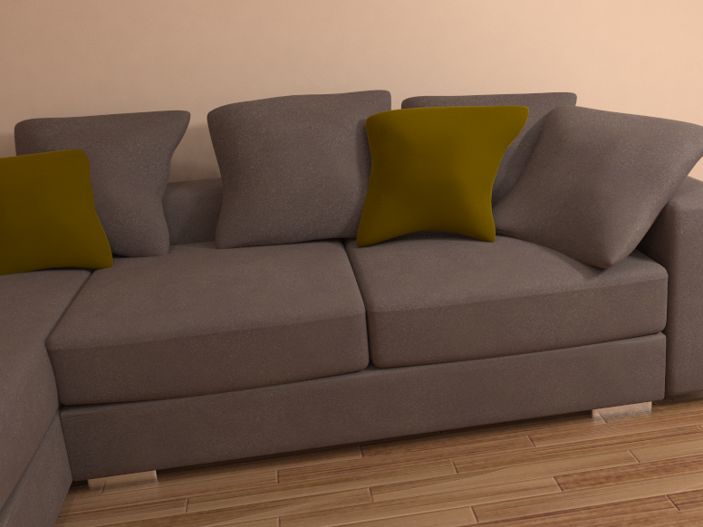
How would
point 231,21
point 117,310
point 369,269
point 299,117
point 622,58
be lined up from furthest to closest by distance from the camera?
point 622,58 → point 231,21 → point 299,117 → point 369,269 → point 117,310

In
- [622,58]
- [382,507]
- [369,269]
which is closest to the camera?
[382,507]

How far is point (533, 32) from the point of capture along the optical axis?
3790 millimetres

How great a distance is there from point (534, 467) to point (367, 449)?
57 cm

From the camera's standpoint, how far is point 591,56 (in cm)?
385

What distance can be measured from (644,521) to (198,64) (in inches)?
104

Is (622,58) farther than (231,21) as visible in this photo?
Yes

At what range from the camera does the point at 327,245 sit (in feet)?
10.5

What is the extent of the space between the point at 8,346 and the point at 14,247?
2.43ft

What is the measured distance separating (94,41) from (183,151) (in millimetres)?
618

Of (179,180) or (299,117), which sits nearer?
(299,117)

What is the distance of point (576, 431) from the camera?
275 centimetres

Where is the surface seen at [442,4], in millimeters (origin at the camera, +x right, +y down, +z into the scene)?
(425, -1212, 3710)

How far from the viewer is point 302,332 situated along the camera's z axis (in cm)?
256

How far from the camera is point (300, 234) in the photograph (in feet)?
10.5

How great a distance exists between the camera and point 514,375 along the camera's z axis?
8.85 feet

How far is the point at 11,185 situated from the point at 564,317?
6.91 ft

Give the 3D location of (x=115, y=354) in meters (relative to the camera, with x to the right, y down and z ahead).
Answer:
(-0.73, 0.28, 2.52)

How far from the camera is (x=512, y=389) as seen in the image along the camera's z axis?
271cm

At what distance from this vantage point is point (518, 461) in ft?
8.57

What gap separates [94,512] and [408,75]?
2338mm

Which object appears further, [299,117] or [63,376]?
[299,117]

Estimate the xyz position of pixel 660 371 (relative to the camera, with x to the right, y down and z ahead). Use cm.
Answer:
(107, 37, 275)
